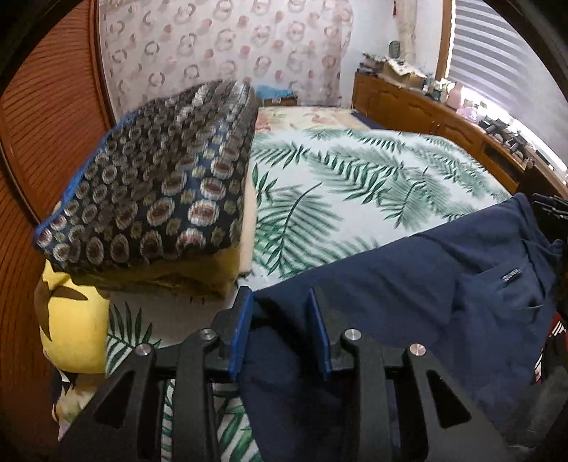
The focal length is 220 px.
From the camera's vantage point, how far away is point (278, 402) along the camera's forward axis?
0.098m

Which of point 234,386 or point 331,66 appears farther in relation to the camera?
point 331,66

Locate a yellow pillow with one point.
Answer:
(71, 334)

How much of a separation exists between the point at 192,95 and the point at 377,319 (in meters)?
0.322

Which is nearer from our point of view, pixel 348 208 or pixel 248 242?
pixel 248 242

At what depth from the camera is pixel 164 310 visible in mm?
139

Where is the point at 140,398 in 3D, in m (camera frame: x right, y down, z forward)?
(-0.041, 0.047, 0.039)

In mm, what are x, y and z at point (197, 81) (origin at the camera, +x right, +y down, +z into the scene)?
(-732, -1331, 1436)

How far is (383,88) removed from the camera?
1.454 m

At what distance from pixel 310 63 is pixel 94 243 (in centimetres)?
219.7

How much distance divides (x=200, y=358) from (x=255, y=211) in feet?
0.500

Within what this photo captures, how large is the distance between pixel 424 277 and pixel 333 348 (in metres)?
0.115

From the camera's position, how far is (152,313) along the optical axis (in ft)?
0.446

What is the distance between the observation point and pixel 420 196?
239 millimetres

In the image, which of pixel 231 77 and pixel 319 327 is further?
pixel 231 77

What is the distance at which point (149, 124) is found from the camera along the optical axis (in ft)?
0.553

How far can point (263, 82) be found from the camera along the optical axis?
5.323 ft

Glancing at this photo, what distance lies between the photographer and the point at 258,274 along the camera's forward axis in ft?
0.542

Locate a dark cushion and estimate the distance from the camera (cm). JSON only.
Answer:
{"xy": [153, 185], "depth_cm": 10.9}

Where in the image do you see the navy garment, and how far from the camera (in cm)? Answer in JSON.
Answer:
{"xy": [426, 284], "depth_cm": 13.6}
